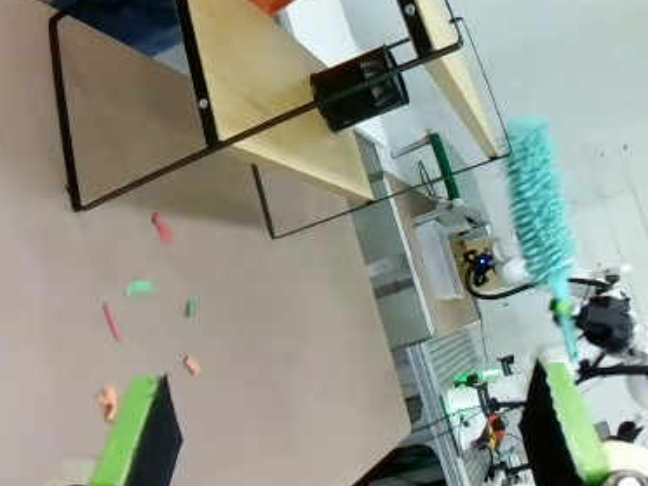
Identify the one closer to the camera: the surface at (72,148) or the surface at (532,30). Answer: surface at (72,148)
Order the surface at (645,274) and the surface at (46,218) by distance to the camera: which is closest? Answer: surface at (46,218)
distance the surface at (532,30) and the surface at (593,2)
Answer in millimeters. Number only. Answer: 457
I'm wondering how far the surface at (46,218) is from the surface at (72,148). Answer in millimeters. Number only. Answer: 85
